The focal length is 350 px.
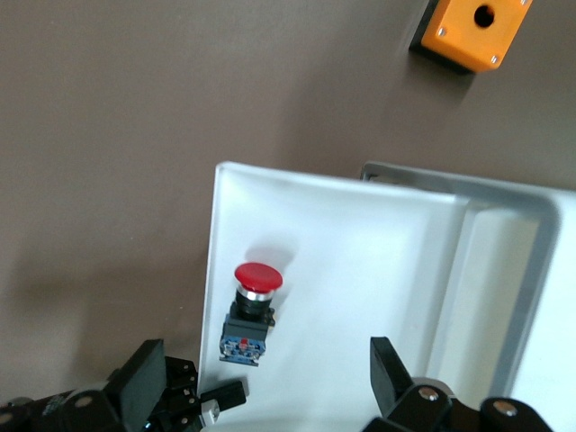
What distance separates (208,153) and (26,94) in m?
0.201

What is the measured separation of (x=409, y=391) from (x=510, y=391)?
0.171 metres

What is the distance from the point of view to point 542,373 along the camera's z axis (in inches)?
8.86

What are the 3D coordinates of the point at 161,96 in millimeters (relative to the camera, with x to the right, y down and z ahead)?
(-144, -135, 388)

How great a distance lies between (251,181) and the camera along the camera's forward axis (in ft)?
0.843

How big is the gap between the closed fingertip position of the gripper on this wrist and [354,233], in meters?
0.138

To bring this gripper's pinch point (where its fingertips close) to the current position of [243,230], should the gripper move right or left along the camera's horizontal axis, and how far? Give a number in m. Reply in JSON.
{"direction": "left", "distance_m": 0.025}

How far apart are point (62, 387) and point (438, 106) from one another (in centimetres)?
61.2

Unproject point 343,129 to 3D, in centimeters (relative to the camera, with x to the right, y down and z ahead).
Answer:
(6.4, -10.6, 41.8)

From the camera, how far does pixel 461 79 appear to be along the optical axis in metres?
0.415

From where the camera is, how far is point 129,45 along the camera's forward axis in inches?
14.64

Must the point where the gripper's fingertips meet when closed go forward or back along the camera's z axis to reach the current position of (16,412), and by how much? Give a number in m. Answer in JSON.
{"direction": "back", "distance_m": 0.065}

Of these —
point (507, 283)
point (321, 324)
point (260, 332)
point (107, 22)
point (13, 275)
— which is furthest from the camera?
point (13, 275)

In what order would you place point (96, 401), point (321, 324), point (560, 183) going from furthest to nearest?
point (560, 183) > point (321, 324) > point (96, 401)

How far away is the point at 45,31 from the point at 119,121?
0.111m

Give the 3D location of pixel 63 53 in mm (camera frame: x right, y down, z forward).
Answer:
(-241, -175, 367)

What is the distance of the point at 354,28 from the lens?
0.389 metres

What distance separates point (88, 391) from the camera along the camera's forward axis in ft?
0.355

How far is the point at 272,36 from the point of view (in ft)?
1.259

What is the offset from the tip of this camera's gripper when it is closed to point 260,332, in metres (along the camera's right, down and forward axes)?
(-0.013, 0.032, 0.113)

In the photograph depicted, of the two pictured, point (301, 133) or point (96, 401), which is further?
point (301, 133)

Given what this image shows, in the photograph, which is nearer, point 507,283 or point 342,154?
point 507,283

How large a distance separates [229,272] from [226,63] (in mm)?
241

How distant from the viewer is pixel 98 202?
0.411 meters

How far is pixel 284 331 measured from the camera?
0.998 feet

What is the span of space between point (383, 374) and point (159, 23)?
0.400 m

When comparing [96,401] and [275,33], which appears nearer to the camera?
[96,401]
